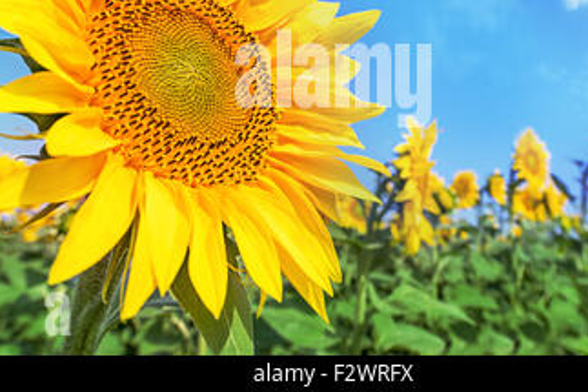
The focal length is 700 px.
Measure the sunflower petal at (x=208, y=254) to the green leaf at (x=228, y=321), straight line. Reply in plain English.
I'd say 30 millimeters.
